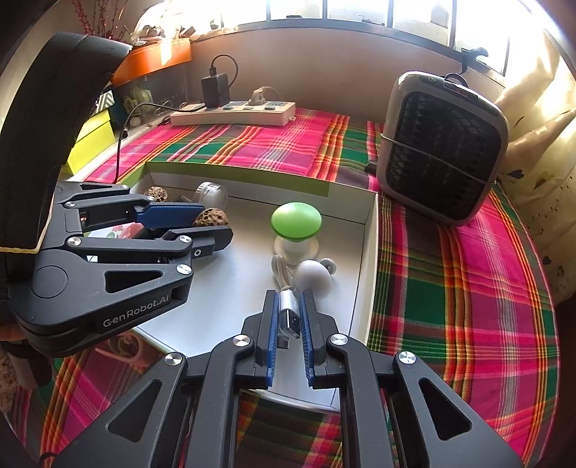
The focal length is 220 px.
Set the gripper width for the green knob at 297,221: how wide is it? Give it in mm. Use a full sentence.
The green knob at 297,221 has a width of 32 millimetres.

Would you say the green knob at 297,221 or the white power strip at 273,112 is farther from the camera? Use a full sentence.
From the camera's viewpoint, the farther of the green knob at 297,221 and the white power strip at 273,112 is the white power strip.

